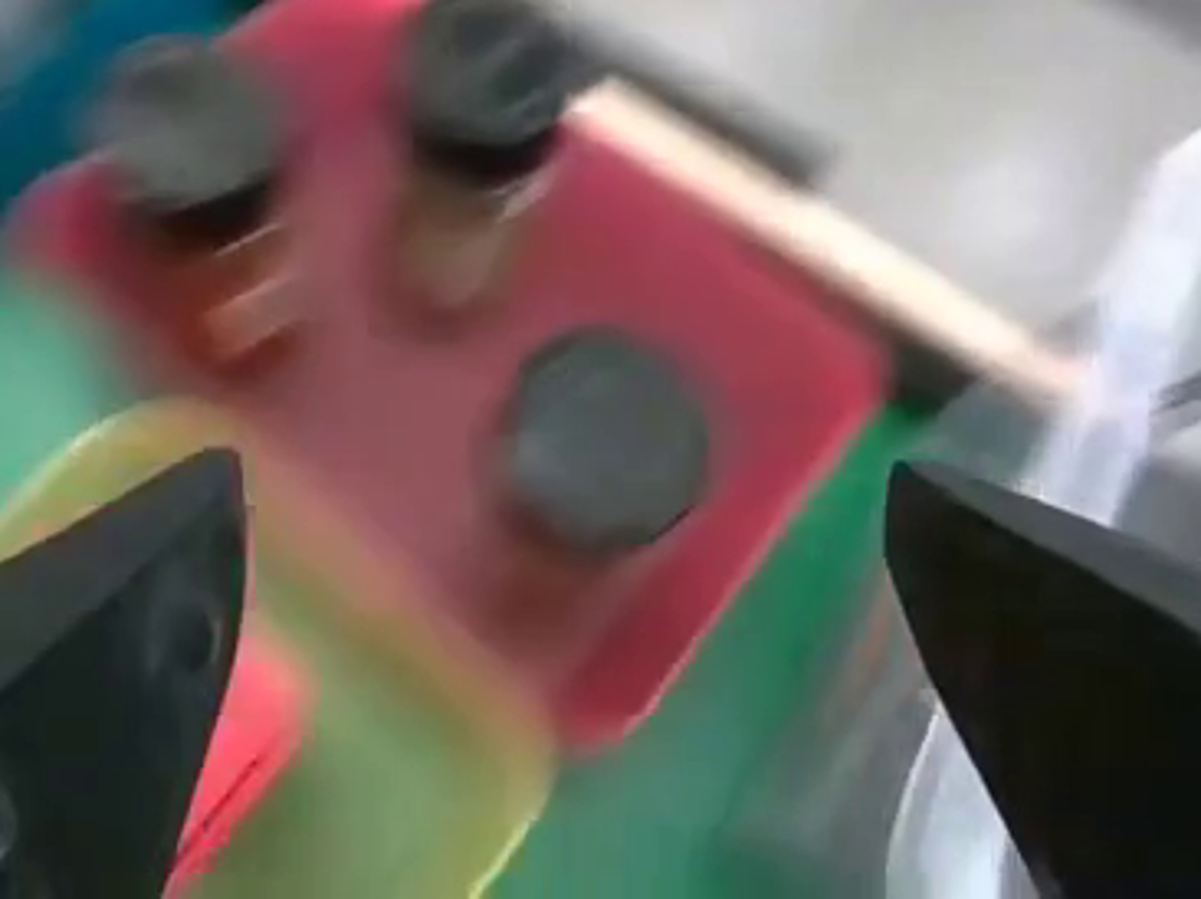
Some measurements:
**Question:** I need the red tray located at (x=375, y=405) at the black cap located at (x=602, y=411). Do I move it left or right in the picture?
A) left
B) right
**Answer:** B

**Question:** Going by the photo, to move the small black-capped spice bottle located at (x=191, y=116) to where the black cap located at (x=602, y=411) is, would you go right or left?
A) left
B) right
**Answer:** B

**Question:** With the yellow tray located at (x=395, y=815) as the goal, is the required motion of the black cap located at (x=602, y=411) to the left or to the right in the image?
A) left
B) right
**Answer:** A

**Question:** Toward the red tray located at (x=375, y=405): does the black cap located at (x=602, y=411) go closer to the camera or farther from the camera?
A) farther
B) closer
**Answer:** A

